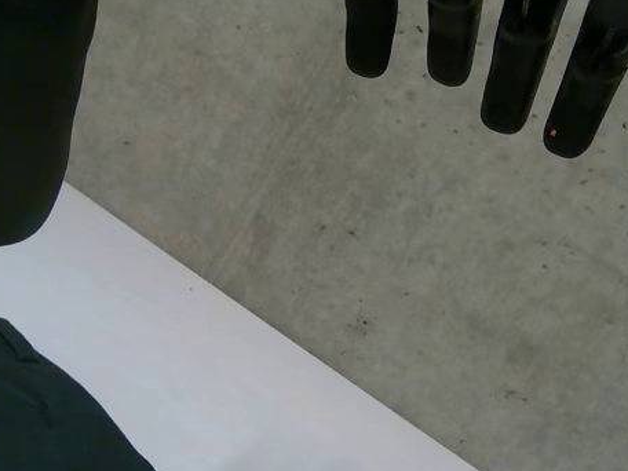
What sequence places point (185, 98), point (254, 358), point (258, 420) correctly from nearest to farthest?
point (258, 420)
point (254, 358)
point (185, 98)

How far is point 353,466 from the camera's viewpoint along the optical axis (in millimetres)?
526

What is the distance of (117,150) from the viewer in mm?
799

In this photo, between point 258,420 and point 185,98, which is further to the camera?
point 185,98

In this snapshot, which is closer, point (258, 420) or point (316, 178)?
point (258, 420)

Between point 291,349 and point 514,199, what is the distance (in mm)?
339

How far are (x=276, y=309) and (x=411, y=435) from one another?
0.790ft

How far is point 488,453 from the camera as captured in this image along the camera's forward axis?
66.6cm

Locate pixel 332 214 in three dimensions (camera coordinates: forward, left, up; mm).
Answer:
(708, -25, 27)

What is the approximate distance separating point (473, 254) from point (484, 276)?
0.030m

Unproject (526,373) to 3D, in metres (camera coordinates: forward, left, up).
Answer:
(0.646, -0.262, -0.171)

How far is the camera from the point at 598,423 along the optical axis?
2.046ft

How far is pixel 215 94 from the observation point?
29.42 inches

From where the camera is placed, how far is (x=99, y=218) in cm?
76.8

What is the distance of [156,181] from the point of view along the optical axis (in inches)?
30.82

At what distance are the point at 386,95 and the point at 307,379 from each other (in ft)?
1.187

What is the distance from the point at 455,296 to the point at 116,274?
405mm

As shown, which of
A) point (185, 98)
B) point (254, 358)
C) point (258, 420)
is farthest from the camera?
point (185, 98)

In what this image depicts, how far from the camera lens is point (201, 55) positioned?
2.458 feet

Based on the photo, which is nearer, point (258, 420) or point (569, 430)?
point (258, 420)

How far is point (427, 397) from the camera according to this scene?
68.5 centimetres

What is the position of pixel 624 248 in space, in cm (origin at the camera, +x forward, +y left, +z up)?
(60.4, -36.1, -1.5)

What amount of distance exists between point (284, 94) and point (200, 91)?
0.121 meters
